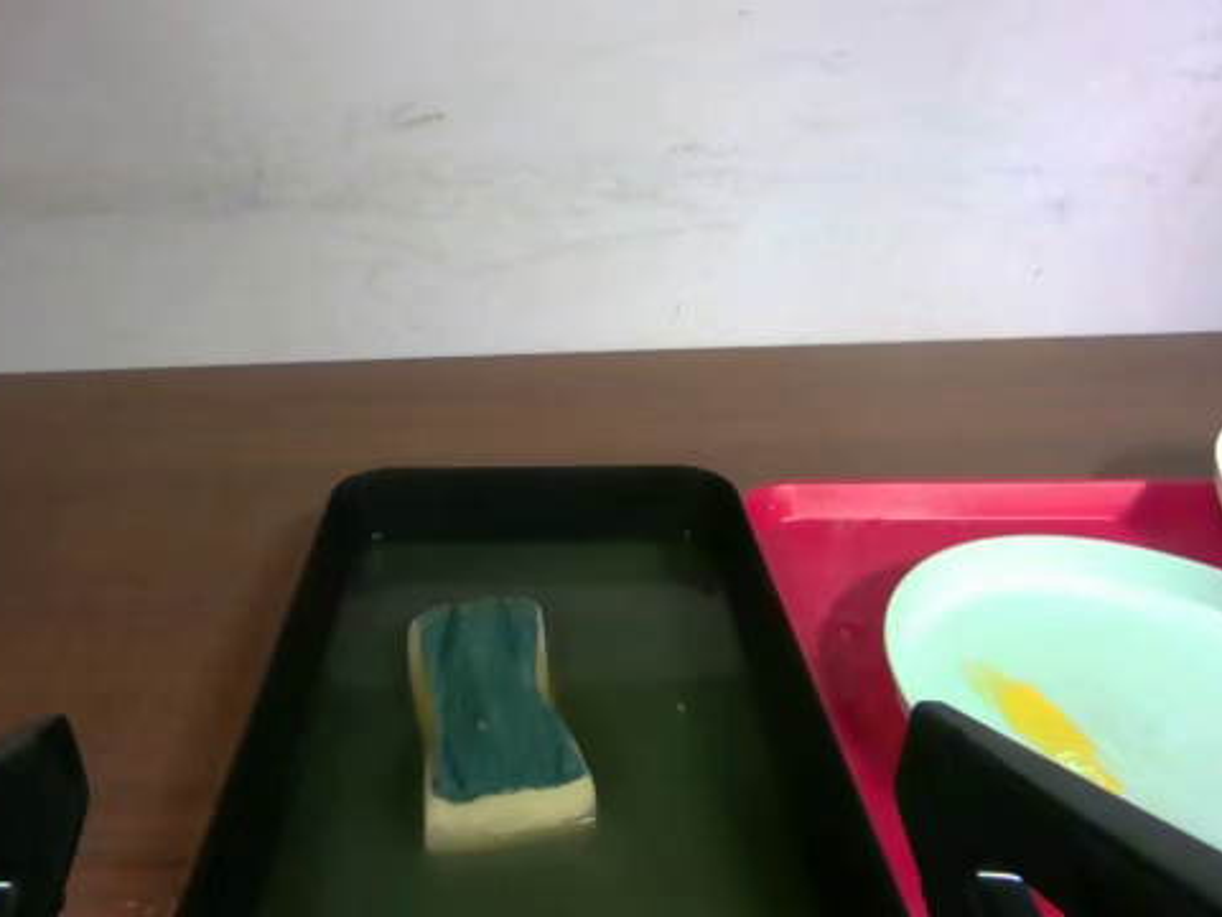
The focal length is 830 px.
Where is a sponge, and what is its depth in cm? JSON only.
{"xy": [507, 775], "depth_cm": 25.8}
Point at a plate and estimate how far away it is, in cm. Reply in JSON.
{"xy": [1113, 650], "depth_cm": 33.2}
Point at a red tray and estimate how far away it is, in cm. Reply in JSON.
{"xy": [846, 533], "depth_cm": 41.2}
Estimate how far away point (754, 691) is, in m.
0.32
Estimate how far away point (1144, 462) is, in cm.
46.7
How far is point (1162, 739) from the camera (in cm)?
29.6
